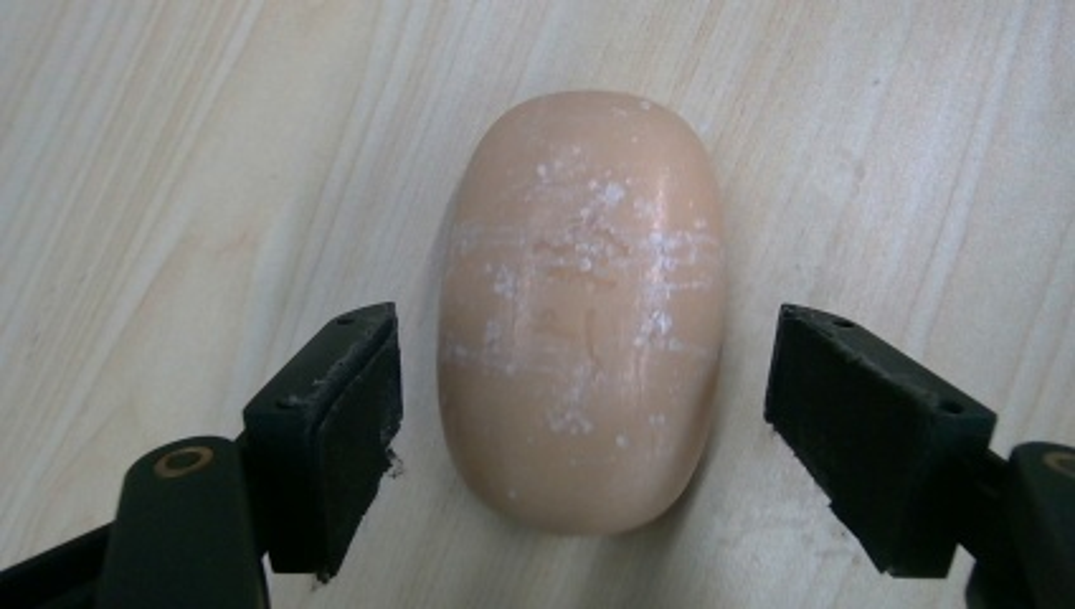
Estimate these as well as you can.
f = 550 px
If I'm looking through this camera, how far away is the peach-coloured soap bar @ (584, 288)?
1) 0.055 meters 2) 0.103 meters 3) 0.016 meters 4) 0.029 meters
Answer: 2
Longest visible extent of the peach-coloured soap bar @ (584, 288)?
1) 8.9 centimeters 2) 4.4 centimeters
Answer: 1
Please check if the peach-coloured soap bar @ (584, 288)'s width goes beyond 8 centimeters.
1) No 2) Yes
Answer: 1
